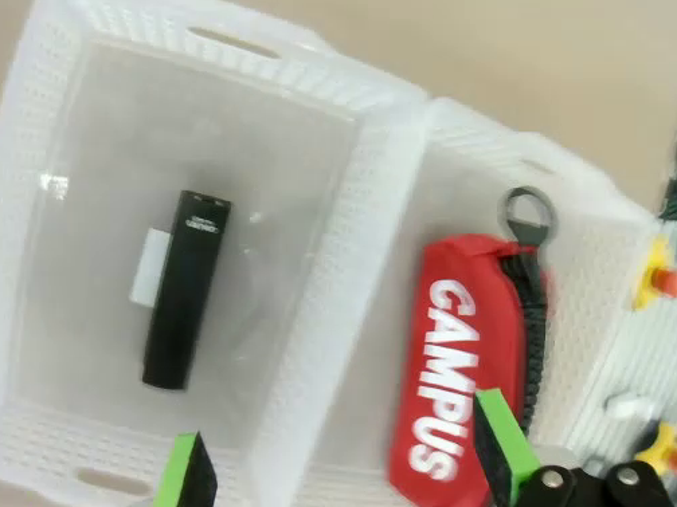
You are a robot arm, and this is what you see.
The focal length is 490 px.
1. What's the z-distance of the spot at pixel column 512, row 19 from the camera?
Around 33.2 cm.
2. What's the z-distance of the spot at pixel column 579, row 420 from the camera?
Around 62.7 cm.
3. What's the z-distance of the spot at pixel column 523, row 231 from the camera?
Around 28.7 cm.
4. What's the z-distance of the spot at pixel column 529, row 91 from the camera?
Around 34.9 cm.
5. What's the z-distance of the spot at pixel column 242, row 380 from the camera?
Around 33.0 cm.
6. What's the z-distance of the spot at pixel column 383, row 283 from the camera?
Around 34.5 cm.
